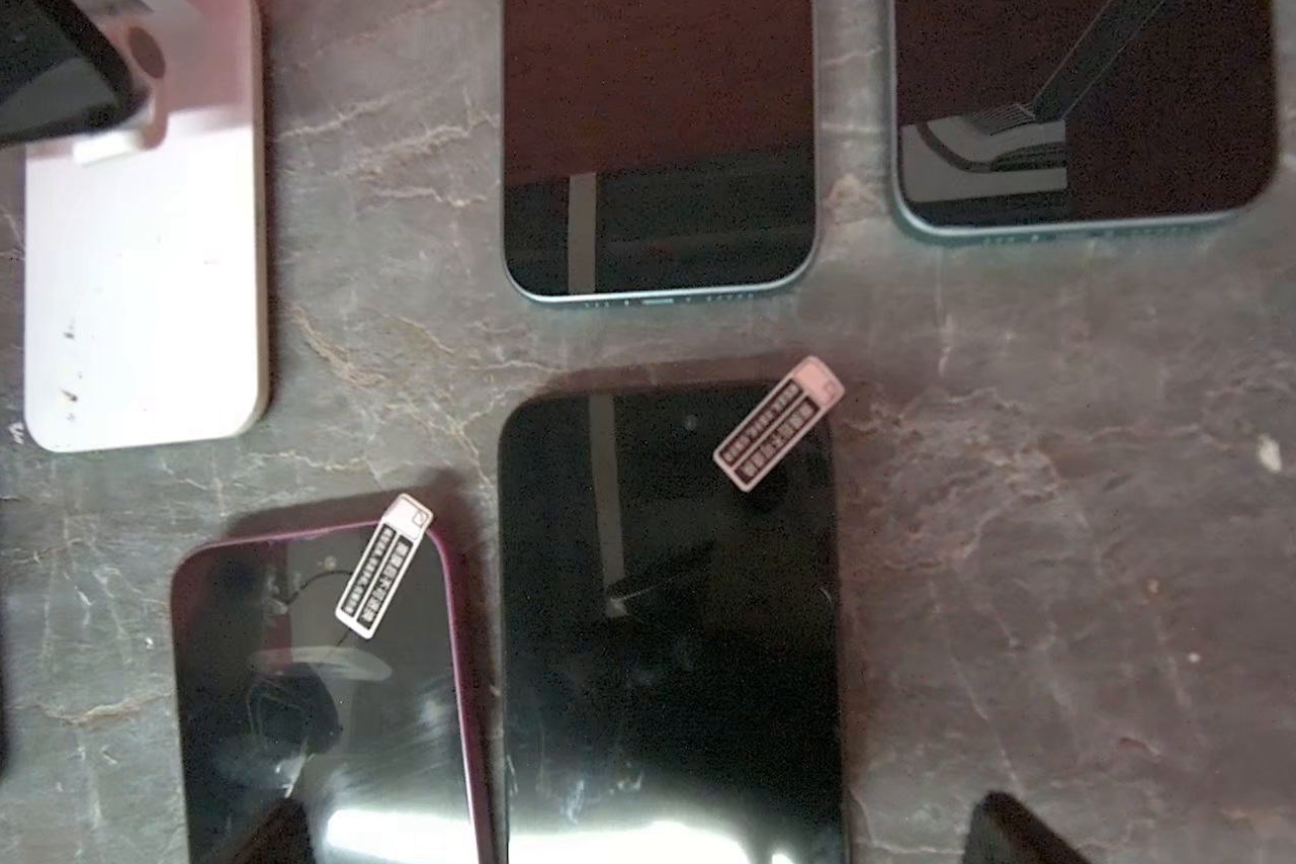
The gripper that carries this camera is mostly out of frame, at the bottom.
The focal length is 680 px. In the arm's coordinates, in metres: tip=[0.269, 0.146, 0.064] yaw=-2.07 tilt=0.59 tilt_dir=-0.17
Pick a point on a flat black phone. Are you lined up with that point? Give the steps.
Flat black phone: pixel (669, 702)
Where the gripper would land: (670, 732)
Gap right in the picture ≈ -0.001 m
Gap up in the picture ≈ 0.005 m
Picture right, in the arm's axes = (cos(yaw), sin(yaw)) = (cos(-2.07), sin(-2.07)) = (-0.479, -0.878)
Picture up, in the arm's axes = (-sin(yaw), cos(yaw)) = (0.878, -0.479)
Move = gap right × picture right + gap up × picture up = -0.001 × (-0.479, -0.878) + 0.005 × (0.878, -0.479) = (0.005, -0.002) m
Target = tip + move = (0.269, 0.146) + (0.005, -0.002) = (0.274, 0.144) m
Length of the move = √(0.005² + (-0.002)²) = 0.005 m
Lined up (within 0.02 m)? 0.005 < 0.02, so yes
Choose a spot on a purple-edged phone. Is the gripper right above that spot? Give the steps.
Purple-edged phone: pixel (343, 755)
Where the gripper would land: (670, 732)
Gap right in the picture ≈ -0.073 m
Gap up in the picture ≈ -0.008 m
Picture right, in the arm's axes = (cos(yaw), sin(yaw)) = (cos(-2.07), sin(-2.07)) = (-0.479, -0.878)
Picture up, in the arm's axes = (-sin(yaw), cos(yaw)) = (0.878, -0.479)
Move = gap right × picture right + gap up × picture up = -0.073 × (-0.479, -0.878) + (-0.008) × (0.878, -0.479) = (0.028, 0.068) m
Target = tip + move = (0.269, 0.146) + (0.028, 0.068) = (0.297, 0.214) m
Length of the move = √(0.028² + 0.068²) = 0.074 m
Lined up (within 0.02 m)? 0.074 ≥ 0.02, so no
